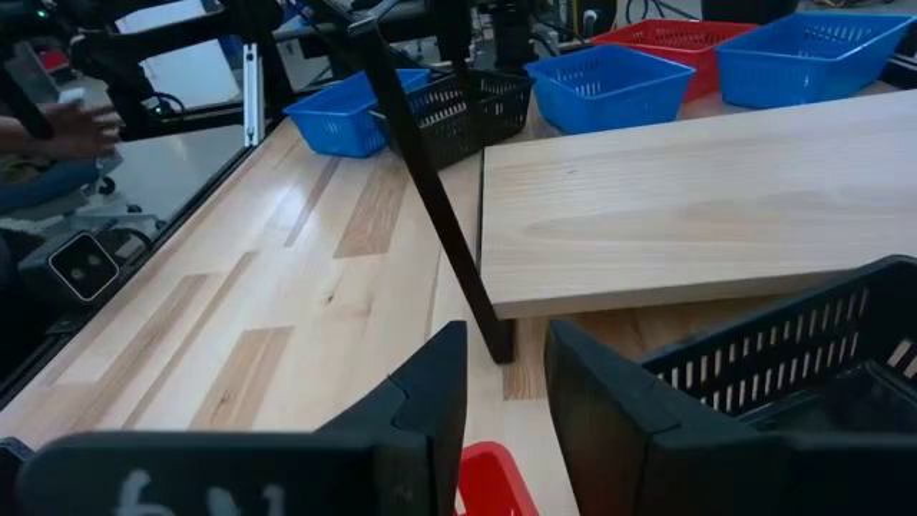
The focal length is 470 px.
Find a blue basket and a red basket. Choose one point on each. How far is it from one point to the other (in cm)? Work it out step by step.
Blue basket: at (591, 79), depth ≈ 57.0 cm
Red basket: at (664, 35), depth ≈ 59.8 cm
Gap in the image plane ≈ 12.5 cm
Depth gap = 59.8 − 57.0 = 2.8 cm
Straight-line distance = √(gap in the image plane² + depth gap²) = √(12.5² + 2.8²) = 12.8 cm
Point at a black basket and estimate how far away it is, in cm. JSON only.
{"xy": [453, 141], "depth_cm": 47.2}
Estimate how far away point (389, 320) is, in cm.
28.7
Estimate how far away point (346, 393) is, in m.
0.248
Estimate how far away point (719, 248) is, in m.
0.229
